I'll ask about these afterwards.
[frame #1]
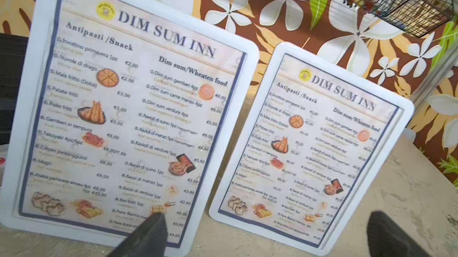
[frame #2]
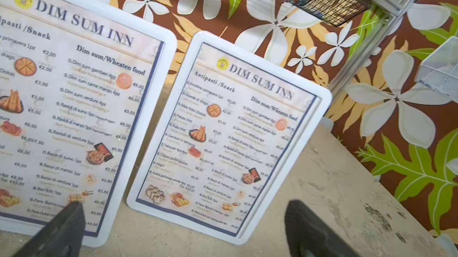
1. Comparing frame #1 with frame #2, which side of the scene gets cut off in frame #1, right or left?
Right.
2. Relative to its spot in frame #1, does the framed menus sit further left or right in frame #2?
Left.
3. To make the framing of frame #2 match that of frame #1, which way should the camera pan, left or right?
Left.
